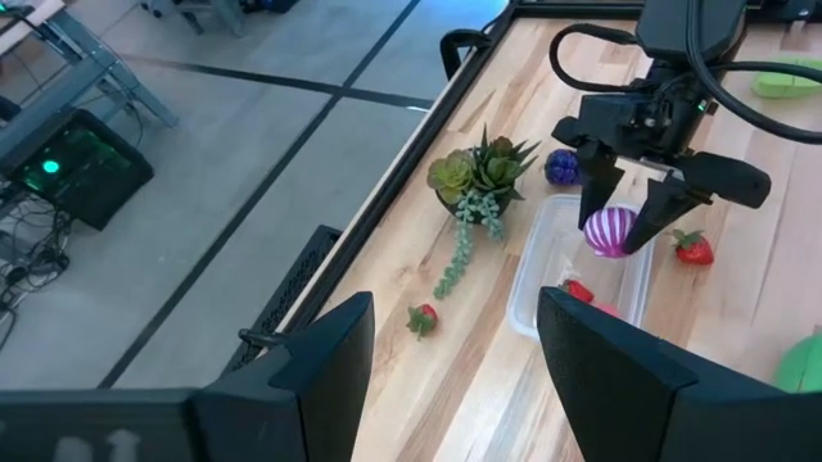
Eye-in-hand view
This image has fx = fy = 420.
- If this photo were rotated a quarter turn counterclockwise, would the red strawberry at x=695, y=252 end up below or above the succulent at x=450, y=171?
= above
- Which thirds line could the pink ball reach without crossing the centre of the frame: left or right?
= right
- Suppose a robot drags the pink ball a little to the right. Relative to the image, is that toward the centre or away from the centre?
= away from the centre
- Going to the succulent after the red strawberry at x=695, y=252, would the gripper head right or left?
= left
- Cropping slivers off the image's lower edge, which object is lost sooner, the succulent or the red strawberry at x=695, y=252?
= the red strawberry
